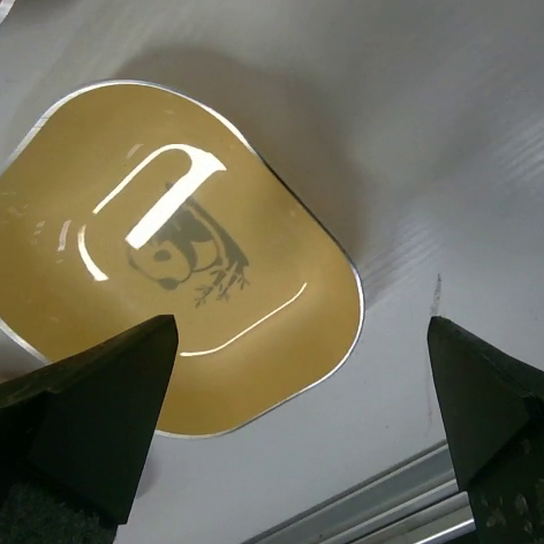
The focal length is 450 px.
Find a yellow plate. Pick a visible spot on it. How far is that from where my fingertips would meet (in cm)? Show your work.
Where the fingertips would meet: pixel (300, 328), depth ≈ 14.9 cm
Yellow plate: pixel (135, 209), depth ≈ 19.8 cm
Ahead = object depth - fingertip depth = 19.8 - 14.9 = 4.9 cm
Right of the fingertips ≈ -7.4 cm
Down from the fingertips ≈ -4.6 cm
Total distance = sqrt(ahead^2 + right^2 + down^2) = sqrt(4.9^2 + (-7.4)^2 + (-4.6)^2) = 10.0 cm
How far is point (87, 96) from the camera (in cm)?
15.1
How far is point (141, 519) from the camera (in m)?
0.315
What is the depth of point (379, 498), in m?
0.281
